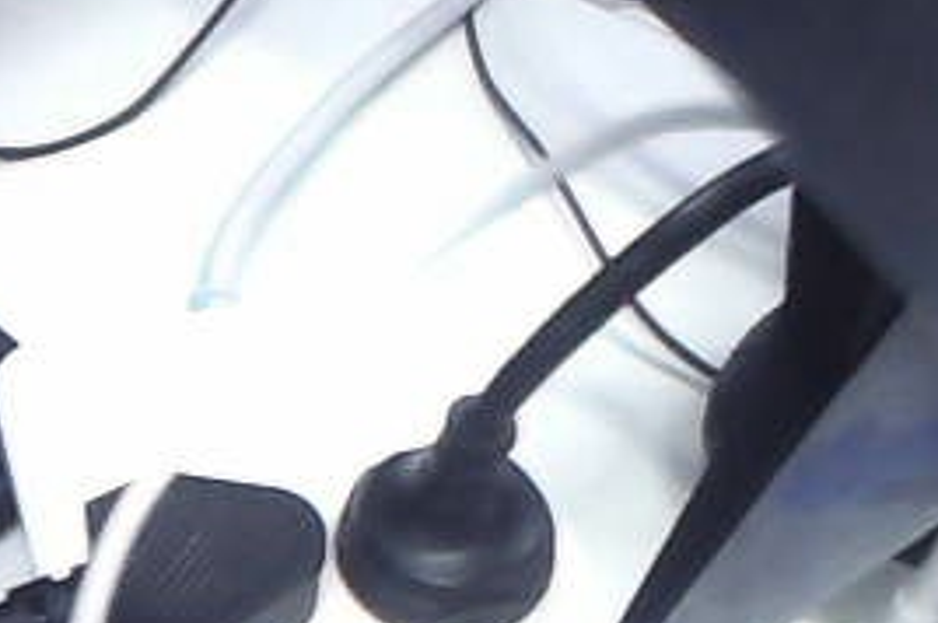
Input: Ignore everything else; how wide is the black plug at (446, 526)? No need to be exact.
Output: 3 centimeters.
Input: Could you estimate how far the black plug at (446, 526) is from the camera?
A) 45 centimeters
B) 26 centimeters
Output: B
